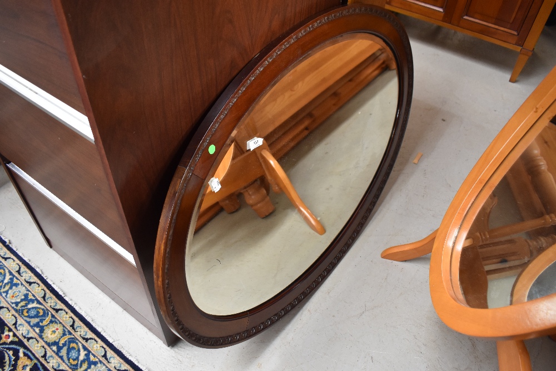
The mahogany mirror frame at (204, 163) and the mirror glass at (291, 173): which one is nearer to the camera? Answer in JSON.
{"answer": "mahogany mirror frame"}
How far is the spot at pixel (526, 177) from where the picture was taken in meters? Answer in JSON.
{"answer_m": 1.58}
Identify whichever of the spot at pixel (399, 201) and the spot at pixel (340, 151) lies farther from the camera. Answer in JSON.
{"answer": "spot at pixel (399, 201)"}
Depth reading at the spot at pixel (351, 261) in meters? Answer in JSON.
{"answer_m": 1.88}
